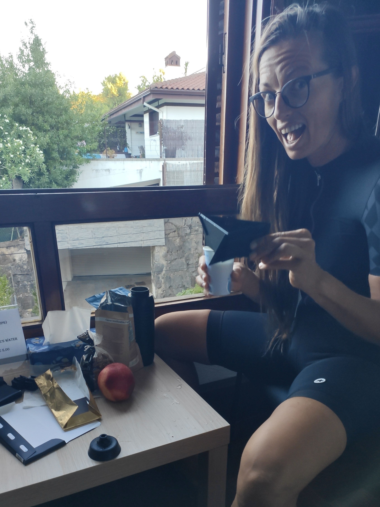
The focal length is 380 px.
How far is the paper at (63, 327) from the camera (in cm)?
111.5
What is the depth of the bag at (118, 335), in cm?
106.1
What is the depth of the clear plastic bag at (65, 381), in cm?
101.5
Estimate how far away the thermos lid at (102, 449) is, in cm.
75.5
